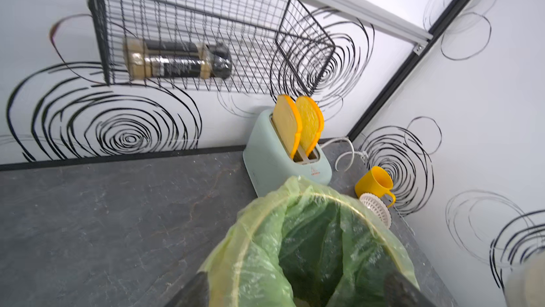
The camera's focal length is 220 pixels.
Estimate the left/right move needed to align the gripper with the green bag at pixel x=308, y=254. In centimetres, please.
right 2.1 cm
How far is the green bag at pixel x=308, y=254 beyond where the jaws currently end, along the gripper axis? In centimetres, please.
20.2 cm
